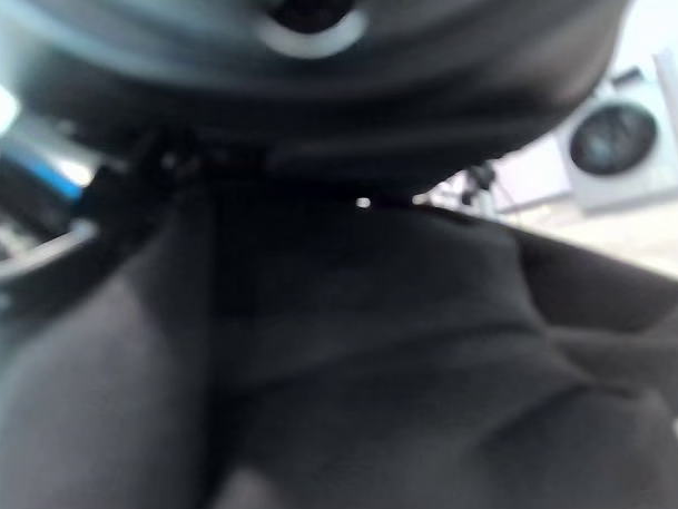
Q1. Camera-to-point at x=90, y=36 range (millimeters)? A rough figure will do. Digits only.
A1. 62

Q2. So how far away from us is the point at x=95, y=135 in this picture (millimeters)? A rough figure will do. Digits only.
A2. 64

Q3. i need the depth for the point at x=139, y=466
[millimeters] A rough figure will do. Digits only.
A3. 94

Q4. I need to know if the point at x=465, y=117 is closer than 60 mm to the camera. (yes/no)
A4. no

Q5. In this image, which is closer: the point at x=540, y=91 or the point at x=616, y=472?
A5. point at x=616, y=472

